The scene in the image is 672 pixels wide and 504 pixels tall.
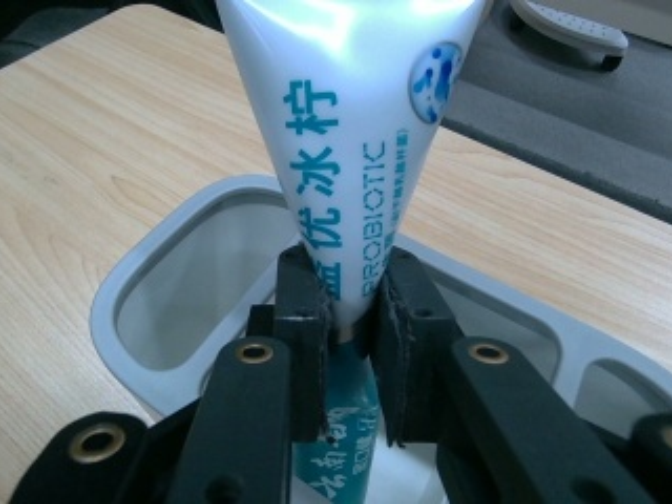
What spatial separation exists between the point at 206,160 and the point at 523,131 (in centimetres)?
119.8

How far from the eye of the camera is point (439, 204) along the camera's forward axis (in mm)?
302

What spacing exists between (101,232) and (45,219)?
0.037 meters

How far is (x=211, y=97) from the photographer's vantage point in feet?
1.123

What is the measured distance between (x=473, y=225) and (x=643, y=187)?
3.808 ft

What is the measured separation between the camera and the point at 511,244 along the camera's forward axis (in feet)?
0.948

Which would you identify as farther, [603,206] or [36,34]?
[36,34]

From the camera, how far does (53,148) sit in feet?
0.964

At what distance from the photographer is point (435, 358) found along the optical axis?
0.078 meters

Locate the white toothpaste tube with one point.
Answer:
(337, 135)

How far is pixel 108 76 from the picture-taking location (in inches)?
13.56

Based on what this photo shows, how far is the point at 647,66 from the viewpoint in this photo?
5.129ft

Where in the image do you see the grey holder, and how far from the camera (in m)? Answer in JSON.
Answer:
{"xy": [175, 316], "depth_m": 0.146}

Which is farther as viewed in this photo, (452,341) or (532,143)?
(532,143)

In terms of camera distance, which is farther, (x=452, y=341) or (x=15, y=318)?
(x=15, y=318)

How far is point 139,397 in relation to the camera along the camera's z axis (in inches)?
3.95

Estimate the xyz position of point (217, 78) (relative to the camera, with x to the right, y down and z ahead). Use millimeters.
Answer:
(-95, -138, 357)

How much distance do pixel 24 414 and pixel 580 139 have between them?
142.5cm

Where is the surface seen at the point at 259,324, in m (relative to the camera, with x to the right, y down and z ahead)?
(-0.015, 0.014, 0.086)
